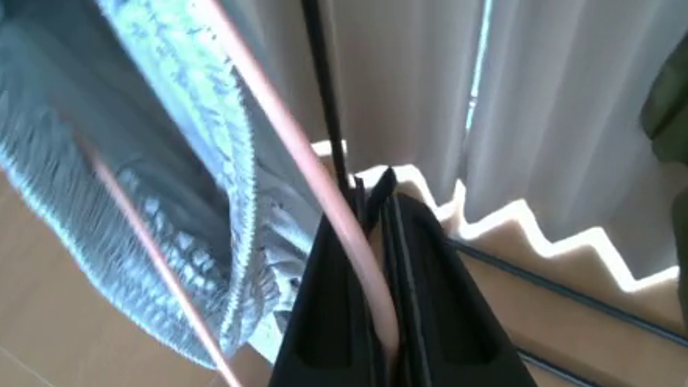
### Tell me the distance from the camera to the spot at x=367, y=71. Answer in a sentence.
The spot at x=367, y=71 appears at a camera distance of 94.1 cm.

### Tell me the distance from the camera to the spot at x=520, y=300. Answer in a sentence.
The spot at x=520, y=300 appears at a camera distance of 108.3 cm.

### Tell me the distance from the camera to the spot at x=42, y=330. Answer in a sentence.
The spot at x=42, y=330 appears at a camera distance of 114.0 cm.

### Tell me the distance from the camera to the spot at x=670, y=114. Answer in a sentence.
The spot at x=670, y=114 appears at a camera distance of 68.1 cm.

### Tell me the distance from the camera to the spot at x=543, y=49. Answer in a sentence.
The spot at x=543, y=49 appears at a camera distance of 72.8 cm.

